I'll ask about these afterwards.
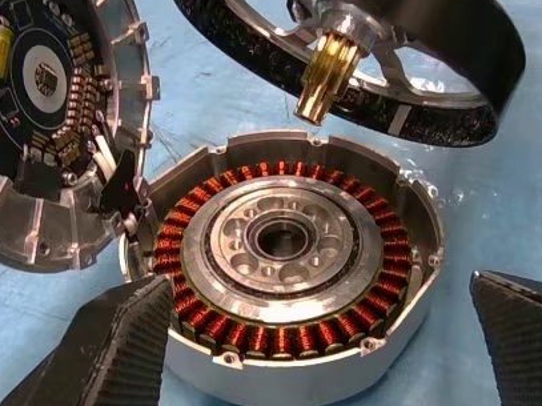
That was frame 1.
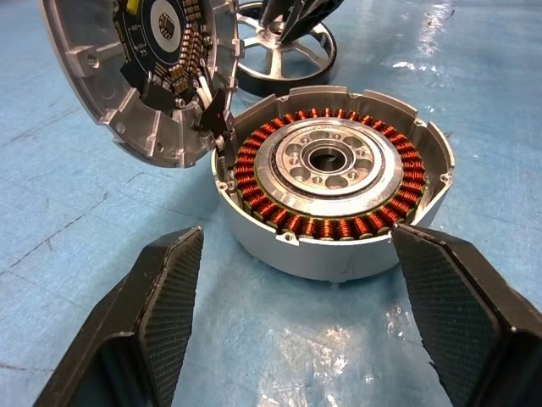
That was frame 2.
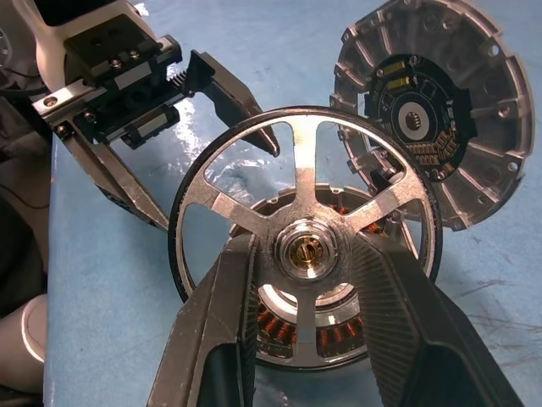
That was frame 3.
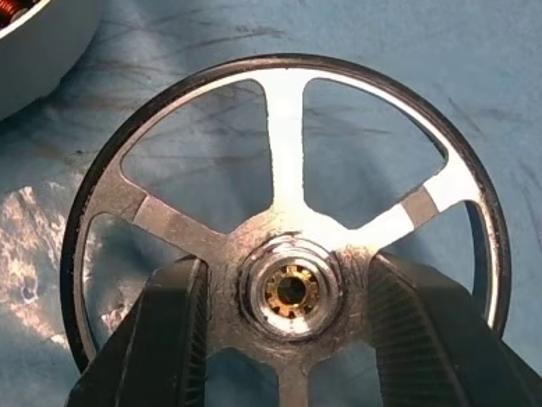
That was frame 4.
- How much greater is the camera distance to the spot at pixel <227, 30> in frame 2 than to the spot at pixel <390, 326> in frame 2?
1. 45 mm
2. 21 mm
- 2
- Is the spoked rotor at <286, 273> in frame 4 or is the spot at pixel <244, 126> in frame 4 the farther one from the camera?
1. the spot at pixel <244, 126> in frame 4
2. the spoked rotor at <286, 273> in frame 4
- 1
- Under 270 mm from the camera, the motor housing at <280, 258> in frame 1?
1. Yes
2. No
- 1
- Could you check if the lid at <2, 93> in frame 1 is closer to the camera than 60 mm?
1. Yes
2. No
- 2
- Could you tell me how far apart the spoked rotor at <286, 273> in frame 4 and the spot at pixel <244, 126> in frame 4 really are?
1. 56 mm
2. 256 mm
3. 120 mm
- 1
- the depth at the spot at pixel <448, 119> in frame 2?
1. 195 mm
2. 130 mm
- 1
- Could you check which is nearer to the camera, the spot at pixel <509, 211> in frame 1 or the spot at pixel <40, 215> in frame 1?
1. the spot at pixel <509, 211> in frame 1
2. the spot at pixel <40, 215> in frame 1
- 2
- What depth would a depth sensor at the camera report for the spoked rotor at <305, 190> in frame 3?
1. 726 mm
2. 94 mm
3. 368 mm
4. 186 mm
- 2
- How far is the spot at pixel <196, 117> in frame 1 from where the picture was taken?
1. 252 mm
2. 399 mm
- 1
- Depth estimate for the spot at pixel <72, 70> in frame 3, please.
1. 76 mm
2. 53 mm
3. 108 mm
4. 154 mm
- 4
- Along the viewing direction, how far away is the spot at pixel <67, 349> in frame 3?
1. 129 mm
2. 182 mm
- 2
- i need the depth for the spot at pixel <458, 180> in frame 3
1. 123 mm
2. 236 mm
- 1
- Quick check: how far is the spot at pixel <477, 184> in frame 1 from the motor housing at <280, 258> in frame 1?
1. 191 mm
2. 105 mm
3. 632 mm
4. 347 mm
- 2
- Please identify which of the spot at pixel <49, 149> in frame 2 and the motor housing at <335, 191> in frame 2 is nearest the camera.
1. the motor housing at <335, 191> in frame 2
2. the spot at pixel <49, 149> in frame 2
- 1
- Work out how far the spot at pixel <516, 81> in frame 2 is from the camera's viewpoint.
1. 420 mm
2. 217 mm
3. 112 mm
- 2
